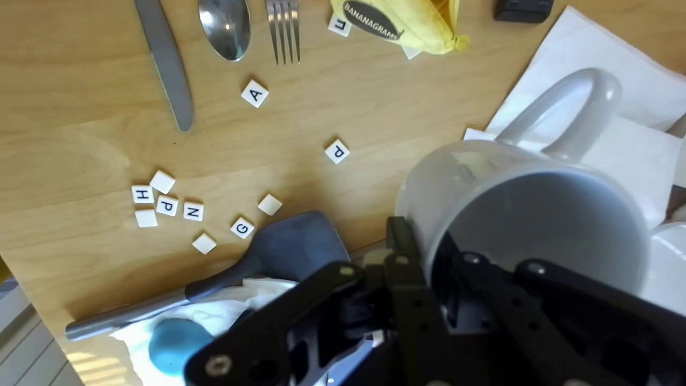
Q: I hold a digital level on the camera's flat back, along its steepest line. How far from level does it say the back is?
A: 24°
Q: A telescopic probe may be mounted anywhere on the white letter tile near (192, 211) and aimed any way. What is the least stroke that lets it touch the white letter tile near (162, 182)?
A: 1.9 cm
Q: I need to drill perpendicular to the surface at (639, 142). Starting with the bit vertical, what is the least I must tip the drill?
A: 7°
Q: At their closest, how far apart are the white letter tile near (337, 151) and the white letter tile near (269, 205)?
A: 7.2 cm
